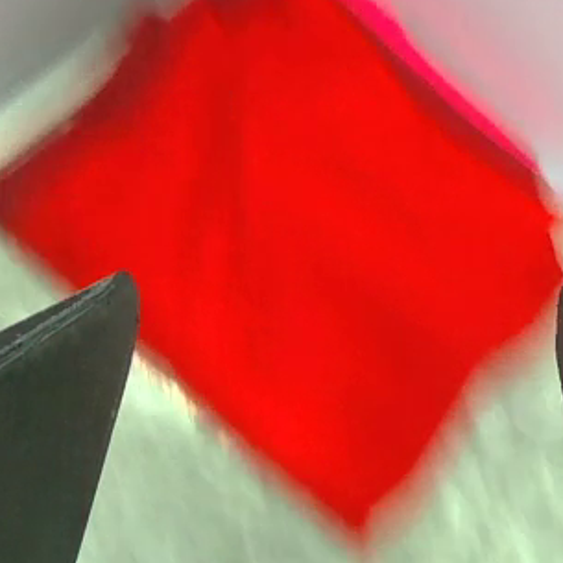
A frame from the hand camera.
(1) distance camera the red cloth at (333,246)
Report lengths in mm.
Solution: Approx. 423 millimeters
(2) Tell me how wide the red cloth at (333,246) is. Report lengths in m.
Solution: Approx. 0.270 meters
